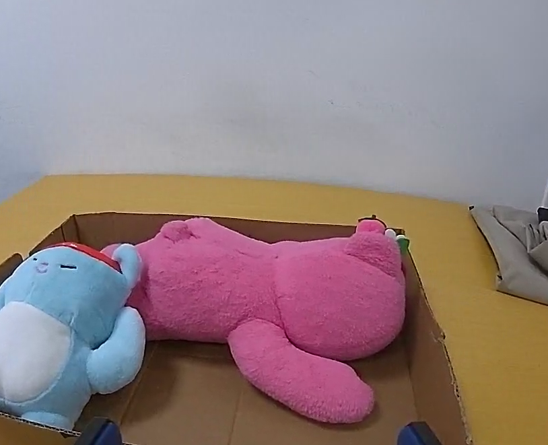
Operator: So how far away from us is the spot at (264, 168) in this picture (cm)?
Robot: 95.7 cm
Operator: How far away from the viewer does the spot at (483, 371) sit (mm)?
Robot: 399 mm
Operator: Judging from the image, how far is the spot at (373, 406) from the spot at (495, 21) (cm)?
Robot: 84.9 cm
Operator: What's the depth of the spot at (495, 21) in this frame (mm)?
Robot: 746 mm
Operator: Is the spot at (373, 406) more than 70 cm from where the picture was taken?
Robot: No
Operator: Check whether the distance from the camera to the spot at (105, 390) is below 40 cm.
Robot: Yes
